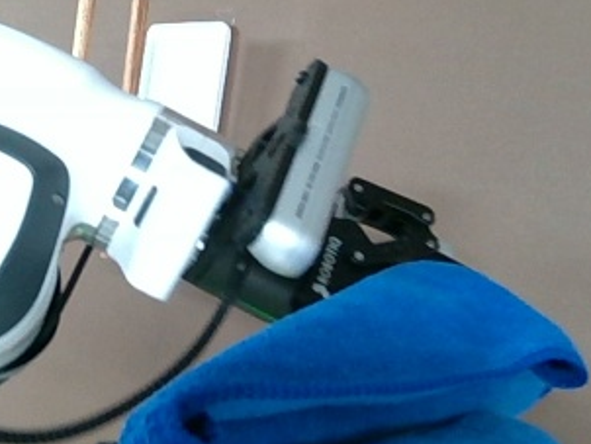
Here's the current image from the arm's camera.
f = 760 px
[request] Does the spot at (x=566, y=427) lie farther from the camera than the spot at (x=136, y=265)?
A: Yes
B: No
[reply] A
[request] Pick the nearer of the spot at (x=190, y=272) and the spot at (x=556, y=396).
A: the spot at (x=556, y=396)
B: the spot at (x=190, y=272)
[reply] B
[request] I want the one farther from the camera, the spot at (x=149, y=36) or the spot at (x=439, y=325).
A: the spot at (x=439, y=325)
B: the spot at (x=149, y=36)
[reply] B
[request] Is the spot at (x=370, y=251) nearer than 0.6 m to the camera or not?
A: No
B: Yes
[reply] B
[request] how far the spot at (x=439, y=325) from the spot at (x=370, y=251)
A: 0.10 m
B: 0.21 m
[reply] B
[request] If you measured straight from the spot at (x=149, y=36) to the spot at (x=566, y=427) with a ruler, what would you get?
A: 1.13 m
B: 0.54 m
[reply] B
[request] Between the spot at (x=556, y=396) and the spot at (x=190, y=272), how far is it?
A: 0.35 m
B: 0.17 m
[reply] A
